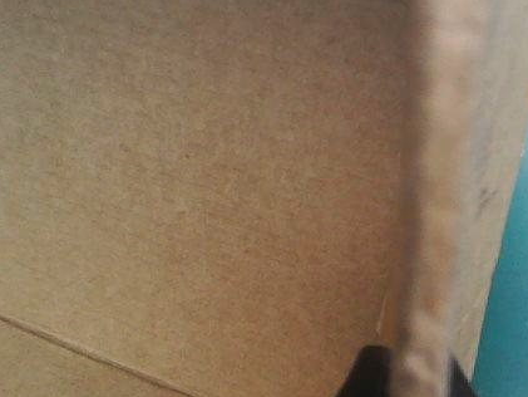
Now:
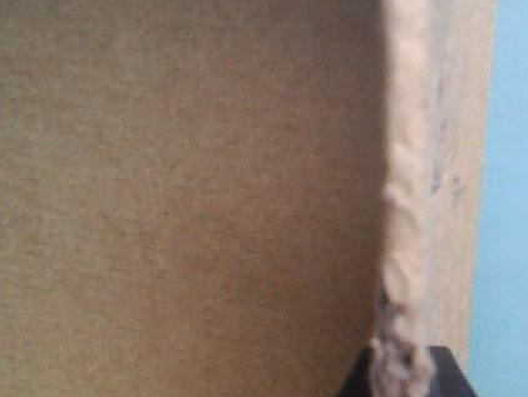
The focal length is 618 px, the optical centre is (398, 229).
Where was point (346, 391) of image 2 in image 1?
on the gripper
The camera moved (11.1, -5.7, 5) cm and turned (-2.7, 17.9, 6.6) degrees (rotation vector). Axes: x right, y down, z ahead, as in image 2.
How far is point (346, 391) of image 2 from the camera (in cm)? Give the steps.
In image 1: it moves with the camera, so can't triangulate
Depth by eye ≈ 9.9 cm
